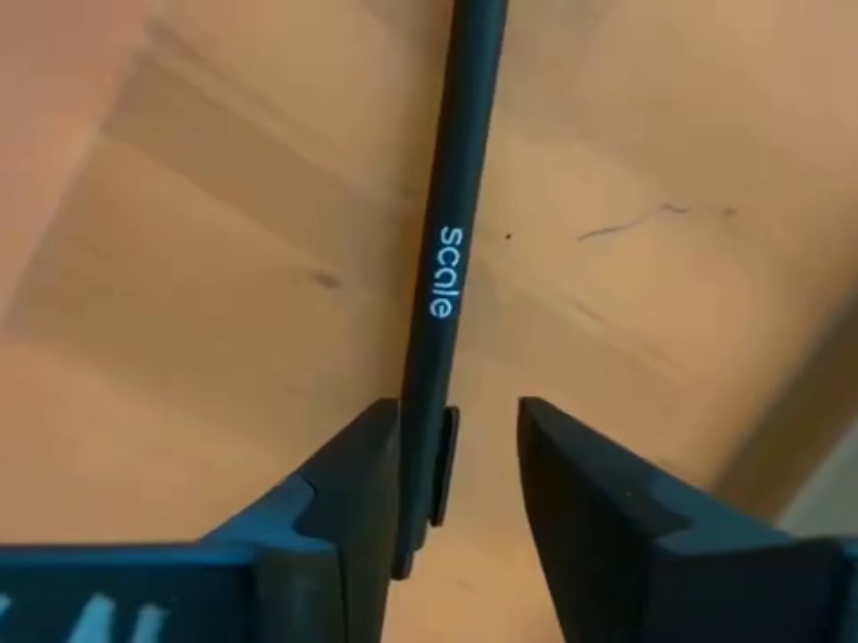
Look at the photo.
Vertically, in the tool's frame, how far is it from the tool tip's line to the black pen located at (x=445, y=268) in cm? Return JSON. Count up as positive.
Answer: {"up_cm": 2.5}
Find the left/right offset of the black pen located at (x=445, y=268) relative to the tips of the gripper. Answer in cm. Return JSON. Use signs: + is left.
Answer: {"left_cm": 0.3}
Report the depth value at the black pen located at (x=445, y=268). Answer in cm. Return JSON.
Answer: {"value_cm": 11.7}
